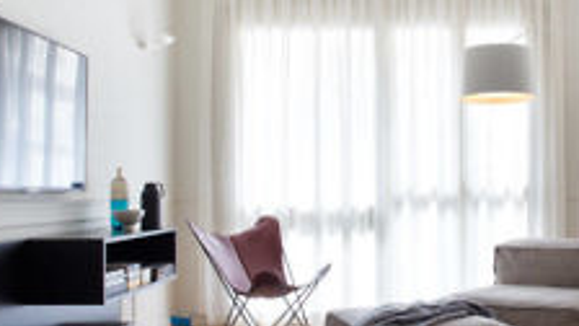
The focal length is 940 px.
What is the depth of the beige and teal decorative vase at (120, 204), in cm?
502.9
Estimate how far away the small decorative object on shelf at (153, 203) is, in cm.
528.1
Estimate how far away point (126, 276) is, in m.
4.570
